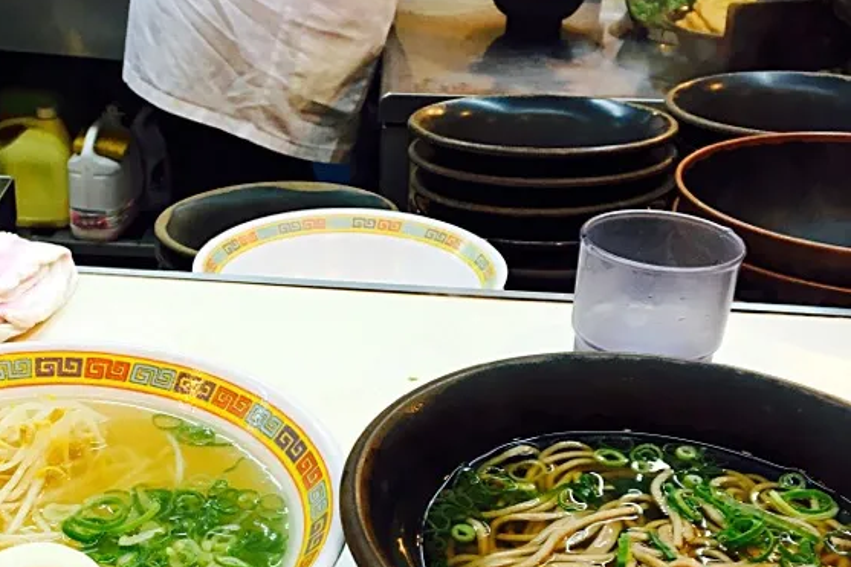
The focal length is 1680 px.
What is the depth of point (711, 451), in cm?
66.2
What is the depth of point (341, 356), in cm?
80.2
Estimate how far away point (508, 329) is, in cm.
83.8
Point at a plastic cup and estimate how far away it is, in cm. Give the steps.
Pixel: (654, 285)
Edge pixels: (575, 300), (738, 269)
Size in pixels = sqrt((738 - 575)^2 + (300 - 269)^2) = 166 px
Real size: about 7.6 cm
Distance = focal length * real size / size in pixels = 1680 * 7.6 / 166 = 76.9 cm
